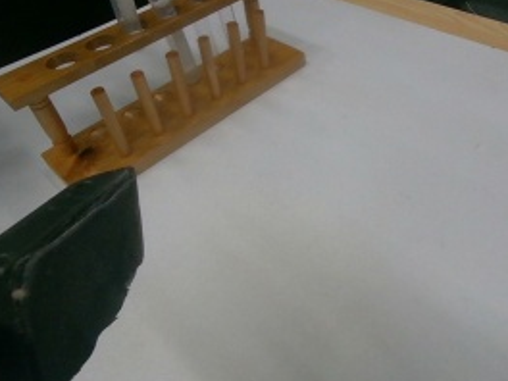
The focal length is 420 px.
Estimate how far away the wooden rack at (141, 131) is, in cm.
35.0
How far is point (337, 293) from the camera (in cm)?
24.7
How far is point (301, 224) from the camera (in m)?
0.28
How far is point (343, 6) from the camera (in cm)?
51.4
